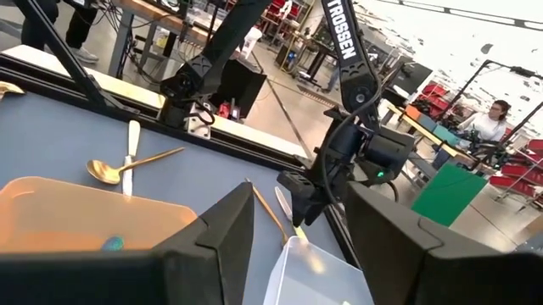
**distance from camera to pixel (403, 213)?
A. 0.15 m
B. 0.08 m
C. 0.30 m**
B

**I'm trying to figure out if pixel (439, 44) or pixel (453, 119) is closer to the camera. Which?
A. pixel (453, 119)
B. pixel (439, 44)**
A

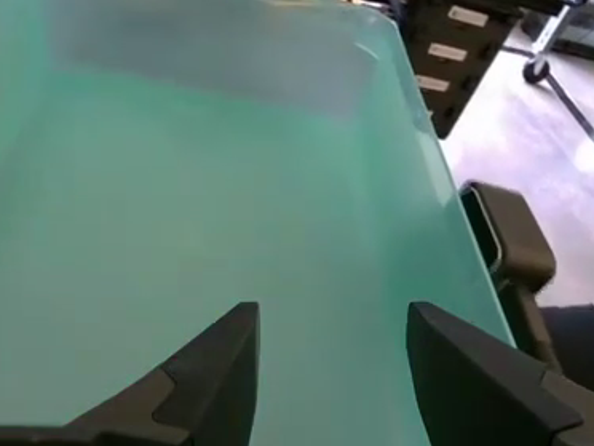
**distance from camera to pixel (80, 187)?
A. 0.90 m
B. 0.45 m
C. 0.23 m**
C

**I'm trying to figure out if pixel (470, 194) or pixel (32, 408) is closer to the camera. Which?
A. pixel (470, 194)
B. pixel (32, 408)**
B

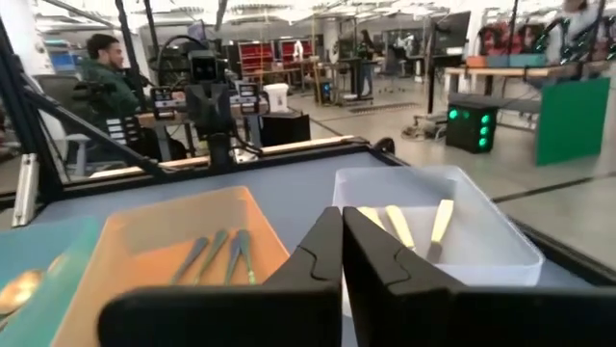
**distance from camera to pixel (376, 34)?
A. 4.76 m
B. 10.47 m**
A

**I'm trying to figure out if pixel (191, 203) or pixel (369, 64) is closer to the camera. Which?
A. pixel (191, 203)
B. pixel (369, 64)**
A

